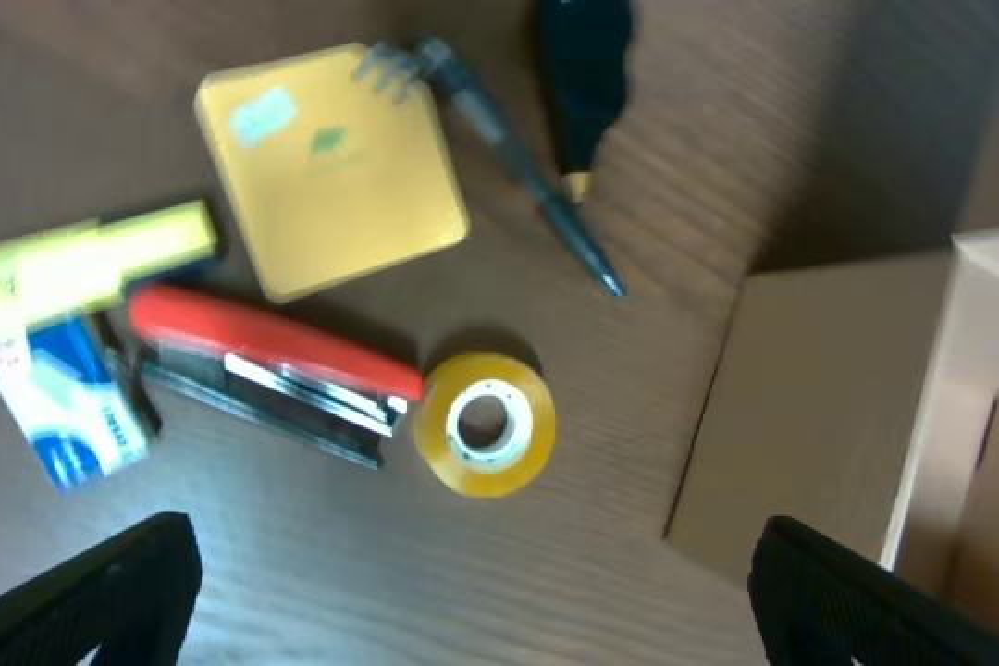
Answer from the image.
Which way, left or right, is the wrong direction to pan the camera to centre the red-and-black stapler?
right

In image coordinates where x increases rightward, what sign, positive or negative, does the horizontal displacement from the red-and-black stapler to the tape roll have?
positive

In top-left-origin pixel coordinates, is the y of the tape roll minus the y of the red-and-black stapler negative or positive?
positive

